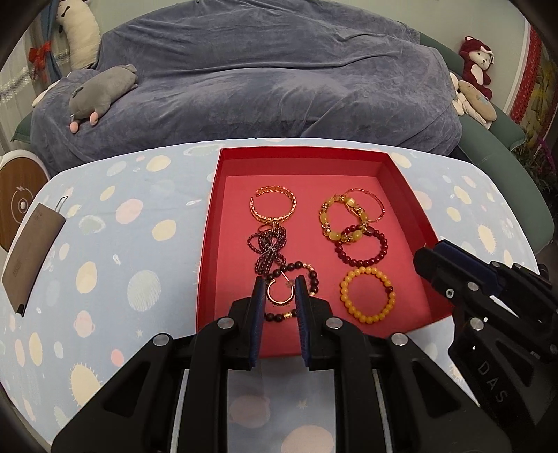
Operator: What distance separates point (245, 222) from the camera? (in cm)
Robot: 25.1
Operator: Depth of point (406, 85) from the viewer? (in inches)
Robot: 30.5
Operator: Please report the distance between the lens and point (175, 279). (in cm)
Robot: 20.4
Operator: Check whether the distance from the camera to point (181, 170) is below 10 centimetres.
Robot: No
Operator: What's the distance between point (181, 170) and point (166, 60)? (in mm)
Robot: 1036
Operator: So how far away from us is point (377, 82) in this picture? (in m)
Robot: 0.776
